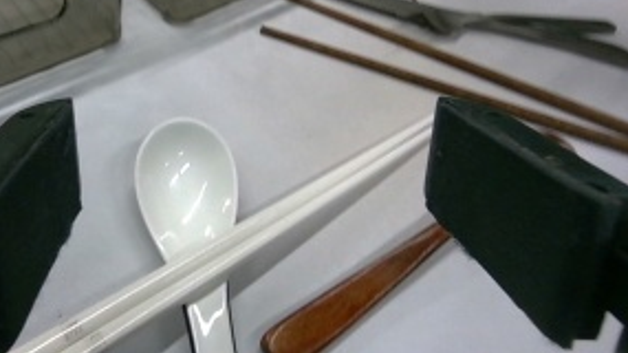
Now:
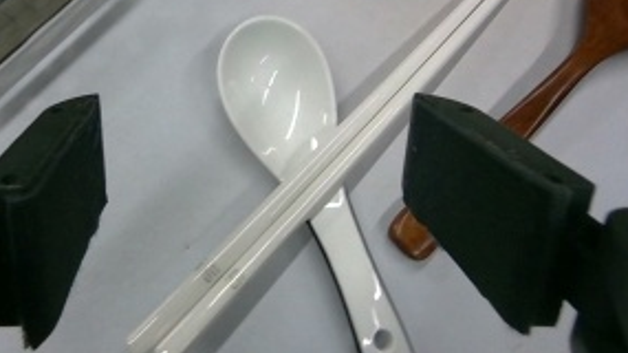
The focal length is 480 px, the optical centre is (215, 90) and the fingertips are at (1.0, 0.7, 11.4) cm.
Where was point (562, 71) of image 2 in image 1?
[433, 231]
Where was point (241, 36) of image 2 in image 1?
[168, 129]
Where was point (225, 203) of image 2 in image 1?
[111, 280]
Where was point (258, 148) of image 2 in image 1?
[156, 231]
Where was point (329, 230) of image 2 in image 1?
[203, 323]
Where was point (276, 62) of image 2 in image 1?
[192, 157]
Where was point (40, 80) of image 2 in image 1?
out of view
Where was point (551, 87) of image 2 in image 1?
[424, 242]
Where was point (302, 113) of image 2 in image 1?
[205, 201]
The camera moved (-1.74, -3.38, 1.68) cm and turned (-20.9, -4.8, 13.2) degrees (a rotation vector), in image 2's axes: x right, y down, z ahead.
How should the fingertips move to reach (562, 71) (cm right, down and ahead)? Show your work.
Same point in image 1: (433, 231)
Lens distortion: small
With the camera's turn undone = (433, 231) rotated by (20.9, 4.8, -13.2) degrees = (486, -4)
Shift in x = 486 - 562 = -76 px
Pixels from centre = 486 - 215 = 271 px
Depth = (focal length · move right - pixels from centre · move ahead) / shift = (480 · (-1.74) - 271 · 1.68) / (-76) = (-835.2 - 455.28) / (-76) = -1290.48 / (-76) = 17.0 cm
Right of the camera ≈ 12.5 cm
Down from the camera ≈ -0.7 cm
Offset = (right, down, depth) - fingertips = (12.5, -0.7, 17.0) - (1.0, 0.7, 11.4) = (11.5, -1.4, 5.6) cm
Between the fingers? no
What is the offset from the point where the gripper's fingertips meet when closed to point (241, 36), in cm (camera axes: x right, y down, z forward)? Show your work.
Same point in image 1: (168, 129)
Lens distortion: small
With the camera's turn undone = (168, 129) rotated by (20.9, 4.8, -13.2) degrees = (197, -43)
Shift in y = -43 - 36 = -79 px
Pixels from centre = -43 - 90 = -133 px
Depth = (focal length · move down - pixels from centre · move ahead) / shift = (480 · (-3.38) - (-133) · 1.68) / (-79) = (-1622.4 - (-223.44)) / (-79) = -1398.96 / (-79) = 17.7 cm
Right of the camera = (x - centre x) · depth / focal length = (241 - 215) · 17.7 / 480 = 1.0 cm
Down from the camera = (y - centre y) · depth / focal length = (36 - 90) · 17.7 / 480 = -2.0 cm
Offset = (right, down, depth) - fingertips = (1.0, -2.0, 17.7) - (1.0, 0.7, 11.4) = (0.0, -2.7, 6.3) cm
Between the fingers? no
